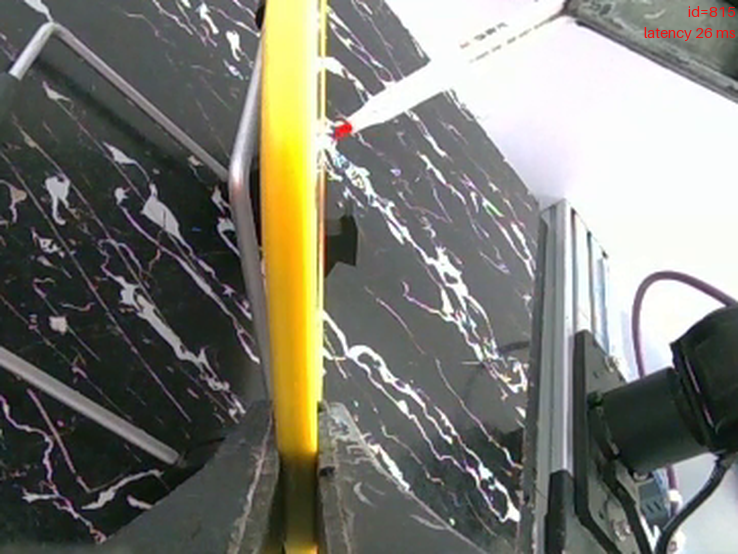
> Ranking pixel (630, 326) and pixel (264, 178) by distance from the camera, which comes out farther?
pixel (630, 326)
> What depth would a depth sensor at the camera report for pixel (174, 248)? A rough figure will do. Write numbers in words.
thirty-two centimetres
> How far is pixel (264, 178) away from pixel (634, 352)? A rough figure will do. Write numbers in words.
seventy-three centimetres
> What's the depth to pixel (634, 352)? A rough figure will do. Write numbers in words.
seventy-six centimetres
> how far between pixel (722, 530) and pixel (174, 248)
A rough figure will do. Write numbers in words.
sixty centimetres
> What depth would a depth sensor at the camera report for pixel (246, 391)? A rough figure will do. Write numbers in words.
thirty-one centimetres
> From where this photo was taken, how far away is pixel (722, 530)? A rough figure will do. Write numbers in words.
seventy-one centimetres
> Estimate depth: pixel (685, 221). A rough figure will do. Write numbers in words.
eighty-one centimetres
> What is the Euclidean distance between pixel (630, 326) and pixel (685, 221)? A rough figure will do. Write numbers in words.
twelve centimetres
